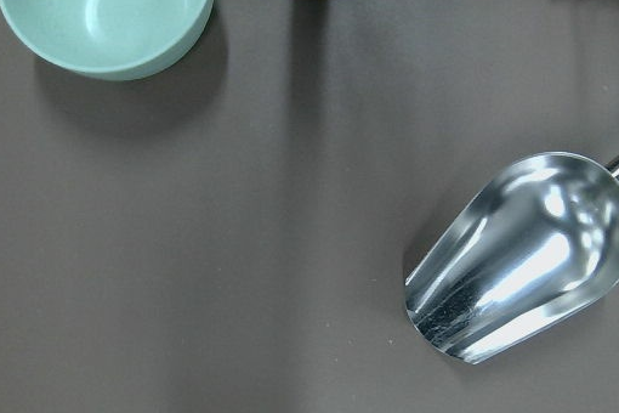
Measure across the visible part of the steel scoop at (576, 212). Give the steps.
Real size ≈ 9.0 cm
Edges: (546, 153), (614, 286)
Apparent size = √((614 − 546)² + (286 − 153)²) = 149 px
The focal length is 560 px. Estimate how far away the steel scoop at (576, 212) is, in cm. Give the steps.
Distance from the camera = focal length × real size ÷ apparent size = 560 × 9.0 ÷ 149 = 33.8 cm
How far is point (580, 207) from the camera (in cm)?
34.7
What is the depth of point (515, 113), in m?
0.383
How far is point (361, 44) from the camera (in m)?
0.388
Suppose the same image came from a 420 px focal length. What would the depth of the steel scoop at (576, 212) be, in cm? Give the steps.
Distance from the camera = focal length × real size ÷ apparent size = 420 × 9.0 ÷ 149 = 25.4 cm
